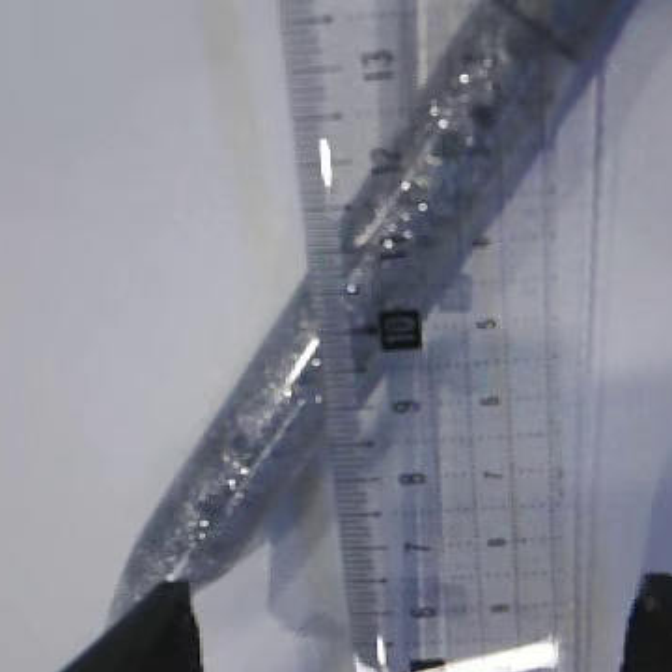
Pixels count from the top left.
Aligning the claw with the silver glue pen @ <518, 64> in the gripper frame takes 1.3 centimeters right and 6.6 centimeters up.
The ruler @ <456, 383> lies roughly 3.0 centimeters from the fingertips.
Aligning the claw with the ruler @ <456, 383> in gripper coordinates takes 0.7 centimeters right and 2.7 centimeters up.
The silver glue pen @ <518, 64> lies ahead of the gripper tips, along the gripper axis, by 1.4 centimeters.
